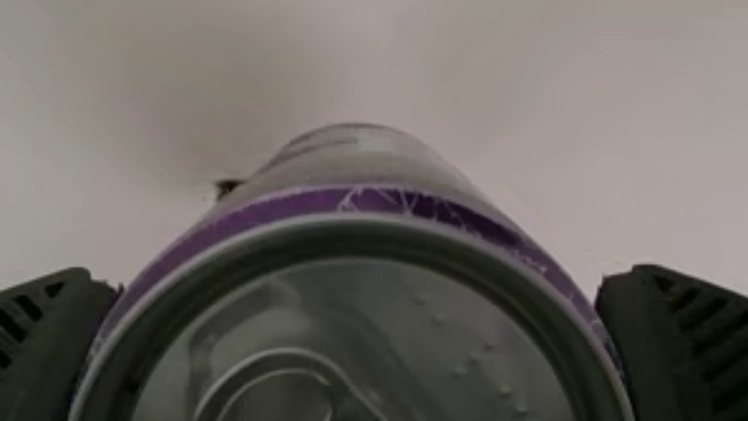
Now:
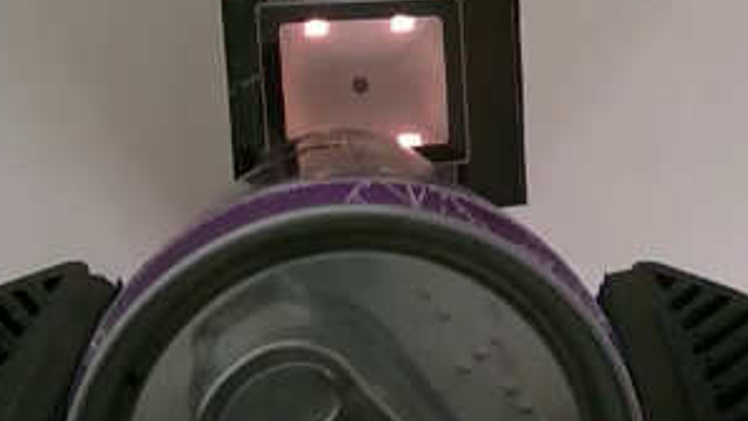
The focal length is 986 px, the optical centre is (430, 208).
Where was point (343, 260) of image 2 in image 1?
moved
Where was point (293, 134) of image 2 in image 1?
hidden
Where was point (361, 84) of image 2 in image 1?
hidden
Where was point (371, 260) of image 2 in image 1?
moved
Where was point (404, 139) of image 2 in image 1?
hidden
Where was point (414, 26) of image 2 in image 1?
hidden
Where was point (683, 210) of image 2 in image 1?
hidden
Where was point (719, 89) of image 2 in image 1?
[594, 253]
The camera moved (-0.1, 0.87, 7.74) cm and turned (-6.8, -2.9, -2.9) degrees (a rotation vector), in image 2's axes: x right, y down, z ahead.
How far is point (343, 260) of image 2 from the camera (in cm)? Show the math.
Match in image 1: it moved, so can't triangulate
Depth: about 9.5 cm
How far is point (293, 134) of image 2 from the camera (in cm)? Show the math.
Match in image 1: hidden, so can't triangulate
Depth: about 23.0 cm
